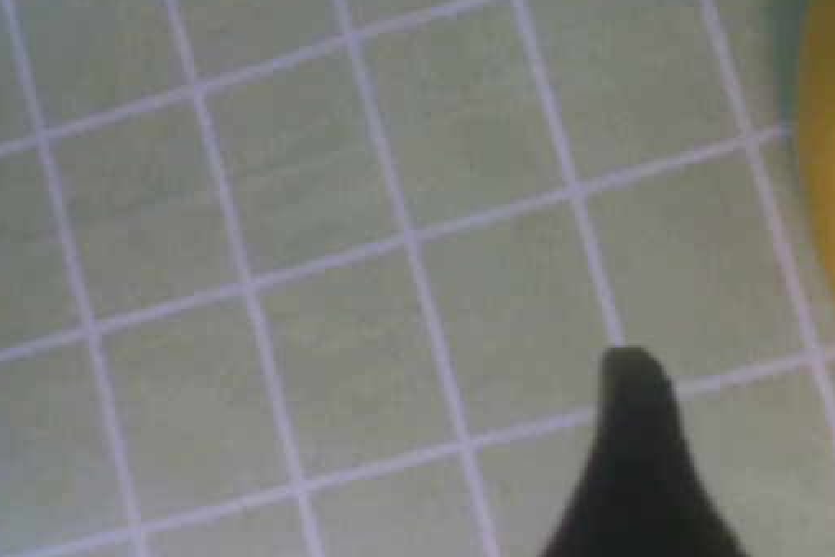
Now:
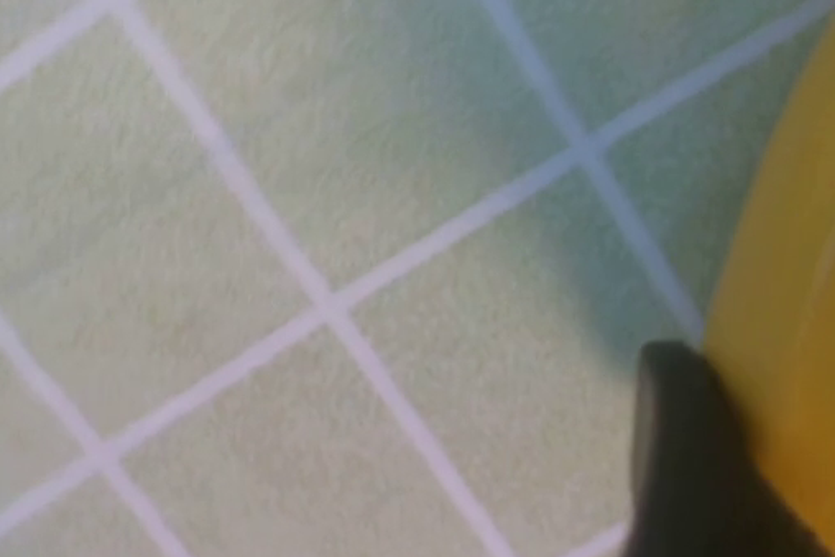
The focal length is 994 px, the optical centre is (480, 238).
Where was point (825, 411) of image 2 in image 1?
out of view
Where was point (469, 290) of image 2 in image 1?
out of view
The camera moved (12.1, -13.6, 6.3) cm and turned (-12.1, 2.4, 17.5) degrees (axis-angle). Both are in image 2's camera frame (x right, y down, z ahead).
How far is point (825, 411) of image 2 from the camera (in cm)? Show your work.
In image 1: out of view, so can't triangulate
Estimated depth ≈ 10.4 cm
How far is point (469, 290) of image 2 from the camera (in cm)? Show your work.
In image 1: out of view, so can't triangulate
Estimated depth ≈ 14.9 cm
